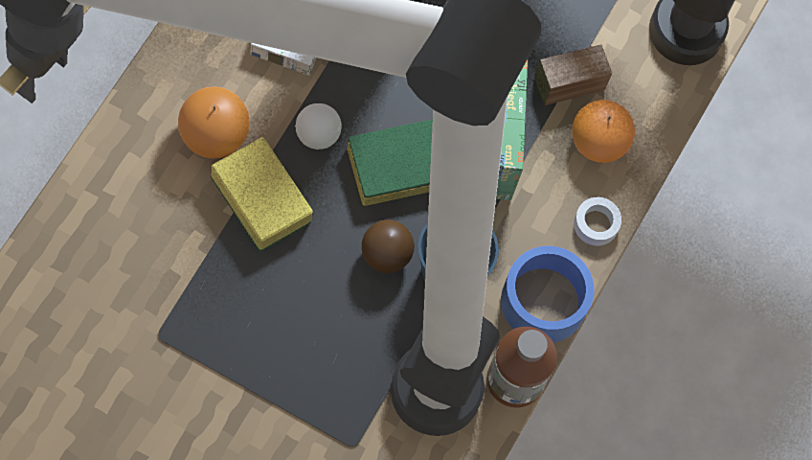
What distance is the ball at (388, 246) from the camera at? 7.8 feet.
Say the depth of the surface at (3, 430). 7.7 feet.
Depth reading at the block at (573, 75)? 8.2 feet.
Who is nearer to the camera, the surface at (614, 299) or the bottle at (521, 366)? The bottle at (521, 366).
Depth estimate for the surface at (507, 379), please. 7.6 feet.
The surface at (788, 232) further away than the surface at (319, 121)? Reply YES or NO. YES.
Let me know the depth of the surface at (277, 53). 8.2 feet.
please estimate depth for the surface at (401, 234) 7.9 feet.
